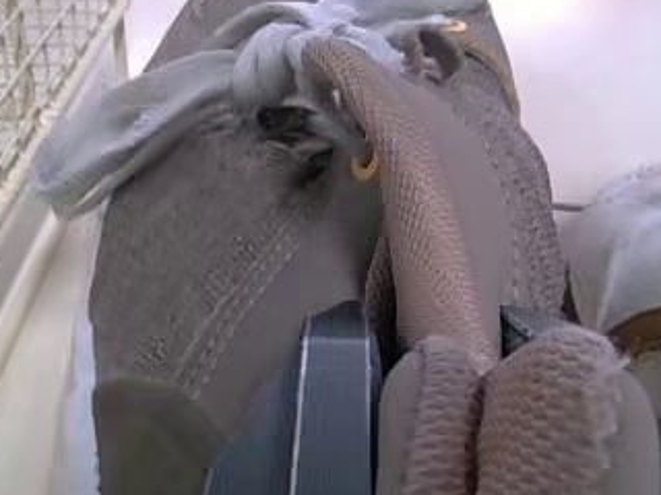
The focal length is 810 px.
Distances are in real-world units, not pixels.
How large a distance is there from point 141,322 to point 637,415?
79 millimetres

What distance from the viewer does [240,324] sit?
0.358ft

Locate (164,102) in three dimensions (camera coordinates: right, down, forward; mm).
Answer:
(-30, -26, 144)

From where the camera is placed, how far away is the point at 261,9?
0.16m

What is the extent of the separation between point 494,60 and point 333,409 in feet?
0.36

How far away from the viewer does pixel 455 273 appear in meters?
0.09

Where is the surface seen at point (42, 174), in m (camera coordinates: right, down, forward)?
(-0.053, -0.013, 0.150)

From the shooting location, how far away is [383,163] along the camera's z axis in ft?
0.33

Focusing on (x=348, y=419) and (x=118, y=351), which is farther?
(x=118, y=351)

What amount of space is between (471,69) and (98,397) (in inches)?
3.61

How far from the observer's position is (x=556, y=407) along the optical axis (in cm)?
6.1

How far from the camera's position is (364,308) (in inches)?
3.78

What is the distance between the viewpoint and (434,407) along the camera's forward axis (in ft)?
0.22

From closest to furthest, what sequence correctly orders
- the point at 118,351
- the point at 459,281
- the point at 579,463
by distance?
the point at 579,463
the point at 459,281
the point at 118,351

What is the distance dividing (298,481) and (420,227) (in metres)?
0.04

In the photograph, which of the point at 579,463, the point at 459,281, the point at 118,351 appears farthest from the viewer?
the point at 118,351

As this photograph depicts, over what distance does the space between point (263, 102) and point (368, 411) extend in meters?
0.07

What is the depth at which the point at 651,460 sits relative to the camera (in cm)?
6.0

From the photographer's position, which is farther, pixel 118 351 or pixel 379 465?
pixel 118 351

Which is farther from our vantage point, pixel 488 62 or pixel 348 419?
pixel 488 62

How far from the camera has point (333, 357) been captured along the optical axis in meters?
0.08

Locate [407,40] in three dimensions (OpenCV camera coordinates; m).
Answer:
(0.013, -0.036, 0.143)
